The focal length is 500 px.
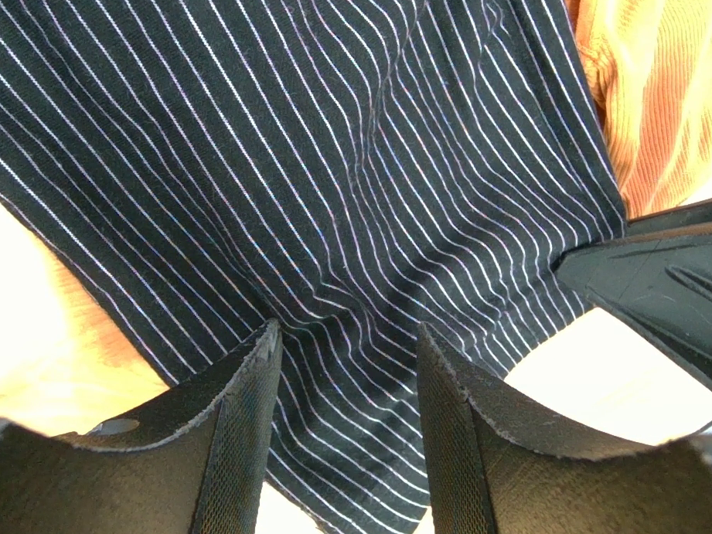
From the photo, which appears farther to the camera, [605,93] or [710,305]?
[605,93]

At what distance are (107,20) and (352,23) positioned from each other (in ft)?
0.190

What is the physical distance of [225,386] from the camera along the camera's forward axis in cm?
9.5

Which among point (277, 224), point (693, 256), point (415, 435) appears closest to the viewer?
point (277, 224)

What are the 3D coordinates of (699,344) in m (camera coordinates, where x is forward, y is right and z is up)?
(0.161, 0.110, -0.025)

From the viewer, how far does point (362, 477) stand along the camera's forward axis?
0.550 ft

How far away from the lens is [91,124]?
113mm

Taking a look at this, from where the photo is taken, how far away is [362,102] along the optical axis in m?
0.135

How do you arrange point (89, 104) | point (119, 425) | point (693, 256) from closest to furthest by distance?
point (119, 425) → point (89, 104) → point (693, 256)

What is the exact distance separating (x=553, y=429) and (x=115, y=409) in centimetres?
11.3

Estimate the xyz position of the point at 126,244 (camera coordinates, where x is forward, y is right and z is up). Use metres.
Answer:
(0.122, -0.057, 0.005)

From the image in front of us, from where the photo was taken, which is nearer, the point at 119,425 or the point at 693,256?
the point at 119,425

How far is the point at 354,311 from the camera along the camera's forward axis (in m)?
0.154

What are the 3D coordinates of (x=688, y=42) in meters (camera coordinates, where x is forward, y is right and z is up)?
(0.204, 0.135, 0.091)

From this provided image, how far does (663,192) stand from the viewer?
0.221 meters

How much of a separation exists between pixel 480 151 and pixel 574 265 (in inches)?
2.07

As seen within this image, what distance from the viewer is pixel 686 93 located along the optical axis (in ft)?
0.693

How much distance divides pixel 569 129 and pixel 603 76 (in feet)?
0.079

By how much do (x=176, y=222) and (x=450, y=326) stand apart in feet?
0.312

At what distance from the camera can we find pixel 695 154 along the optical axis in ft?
0.762

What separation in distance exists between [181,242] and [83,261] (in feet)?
0.076

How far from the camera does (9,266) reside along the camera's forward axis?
11.5cm
